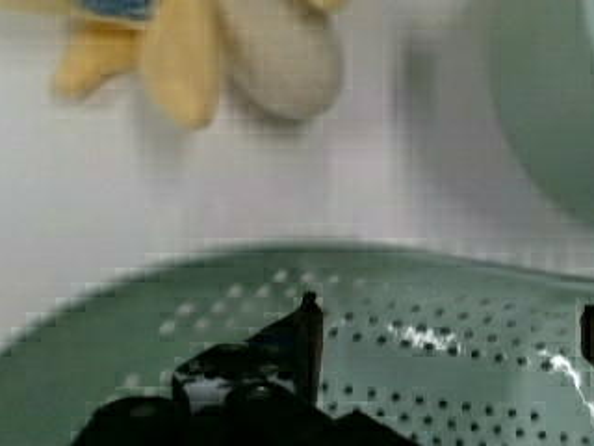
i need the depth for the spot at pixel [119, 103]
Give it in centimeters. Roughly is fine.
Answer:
22cm
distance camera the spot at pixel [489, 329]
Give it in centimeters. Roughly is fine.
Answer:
21cm
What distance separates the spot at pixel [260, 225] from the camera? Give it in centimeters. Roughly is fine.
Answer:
22cm
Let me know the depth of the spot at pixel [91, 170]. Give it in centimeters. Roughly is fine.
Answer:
22cm
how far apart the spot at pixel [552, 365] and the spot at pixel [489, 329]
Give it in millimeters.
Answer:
26mm
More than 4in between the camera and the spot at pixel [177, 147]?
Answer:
yes
